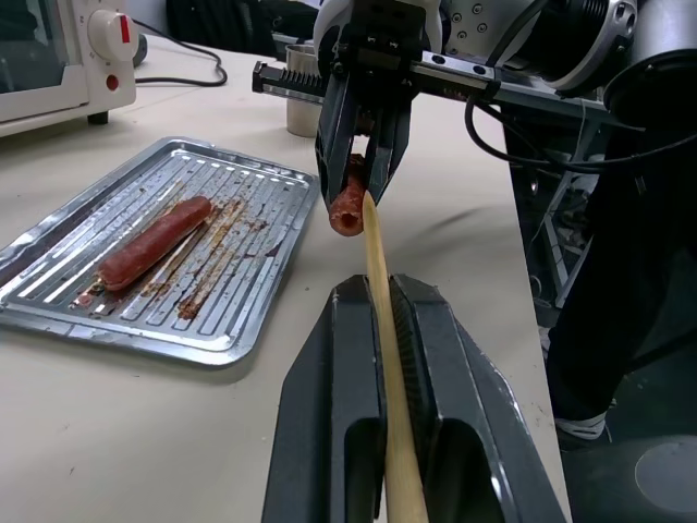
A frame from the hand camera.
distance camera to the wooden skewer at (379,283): 98 mm.
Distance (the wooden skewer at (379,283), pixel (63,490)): 130 mm.
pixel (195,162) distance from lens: 353 mm.
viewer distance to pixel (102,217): 266 mm.
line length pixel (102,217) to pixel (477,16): 257 mm.
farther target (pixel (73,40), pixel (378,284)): Pixel (73,40).
